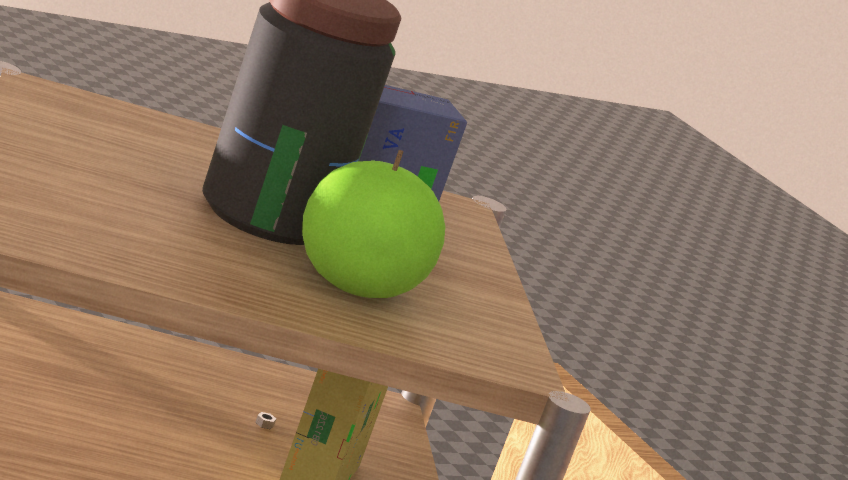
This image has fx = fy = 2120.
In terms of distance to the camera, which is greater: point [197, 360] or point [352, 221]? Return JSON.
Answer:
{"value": "point [197, 360]"}
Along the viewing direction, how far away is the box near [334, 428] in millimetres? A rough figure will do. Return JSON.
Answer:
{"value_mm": 1089}
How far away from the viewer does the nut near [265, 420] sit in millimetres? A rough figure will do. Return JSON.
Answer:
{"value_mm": 1180}
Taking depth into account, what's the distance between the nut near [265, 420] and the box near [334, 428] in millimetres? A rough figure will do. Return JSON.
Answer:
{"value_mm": 100}
